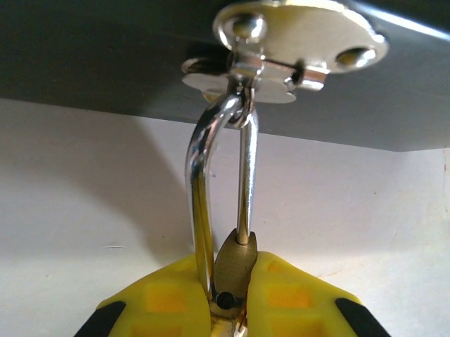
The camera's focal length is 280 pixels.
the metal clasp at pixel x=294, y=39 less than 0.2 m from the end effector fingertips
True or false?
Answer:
True.
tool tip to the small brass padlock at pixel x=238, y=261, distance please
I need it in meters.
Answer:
0.011 m.
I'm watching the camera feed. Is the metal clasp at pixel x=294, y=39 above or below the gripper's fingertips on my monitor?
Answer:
Above.
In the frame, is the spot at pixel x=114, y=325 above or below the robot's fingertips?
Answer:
Below.
